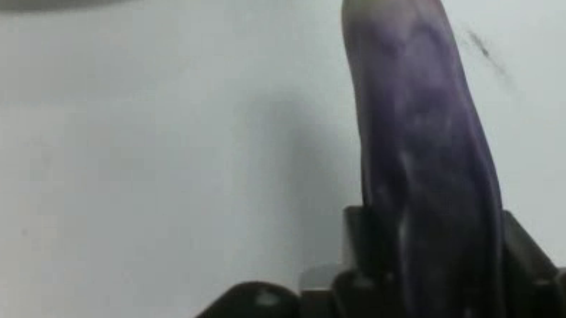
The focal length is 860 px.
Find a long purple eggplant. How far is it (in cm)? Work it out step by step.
Pixel: (429, 180)
Endpoints: (363, 156), (485, 141)
Size in pixels = sqrt((485 - 363)**2 + (156 - 141)**2) = 123 px
Real size ~ 2.3 cm
Depth = focal length * real size / size in pixels = 860 * 2.3 / 123 = 16.1 cm
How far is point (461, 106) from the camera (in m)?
0.162
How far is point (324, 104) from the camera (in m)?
0.276
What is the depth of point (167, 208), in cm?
26.7
